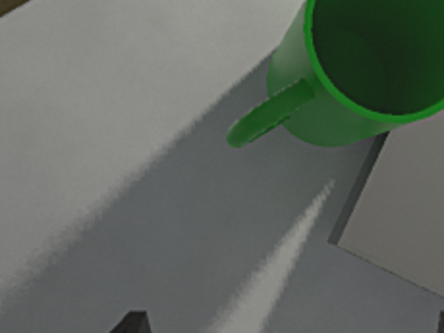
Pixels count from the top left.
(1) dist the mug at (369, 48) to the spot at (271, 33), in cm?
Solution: 5.7 cm
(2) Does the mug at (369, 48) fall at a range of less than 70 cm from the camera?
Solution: yes
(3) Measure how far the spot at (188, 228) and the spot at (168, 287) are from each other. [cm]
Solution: 3.3 cm
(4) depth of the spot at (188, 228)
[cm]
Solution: 33.2 cm
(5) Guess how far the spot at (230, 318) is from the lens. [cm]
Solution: 33.1 cm
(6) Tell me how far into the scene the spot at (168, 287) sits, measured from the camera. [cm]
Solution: 33.0 cm
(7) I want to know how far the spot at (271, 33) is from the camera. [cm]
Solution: 33.9 cm
